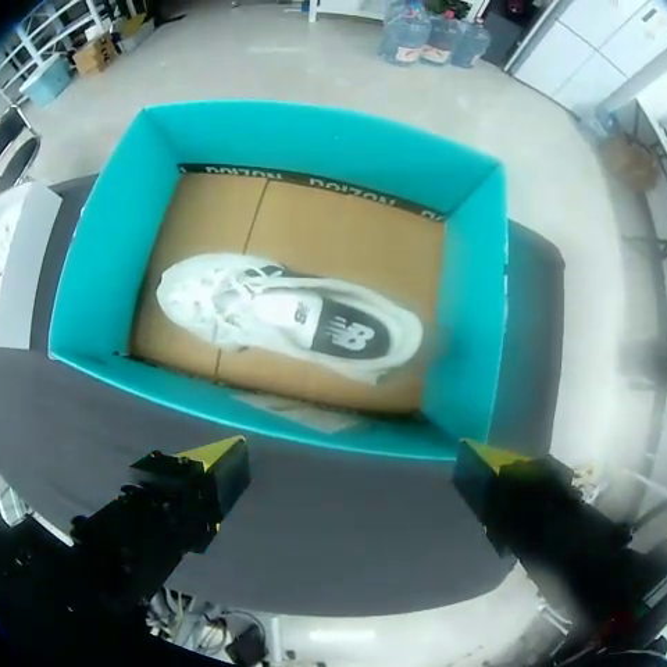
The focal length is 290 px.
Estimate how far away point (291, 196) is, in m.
0.35
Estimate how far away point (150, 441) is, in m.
0.31
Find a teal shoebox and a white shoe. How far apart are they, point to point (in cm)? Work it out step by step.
Teal shoebox: pixel (382, 156), depth ≈ 27.2 cm
White shoe: pixel (241, 302), depth ≈ 25.5 cm
Difference across the image ≈ 21.0 cm
Depth difference = 27.2 − 25.5 = 1.7 cm
Straight-line distance = √(difference across the image² + depth difference²) = √(21.0² + 1.7²) = 21.1 cm
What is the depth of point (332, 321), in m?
0.26
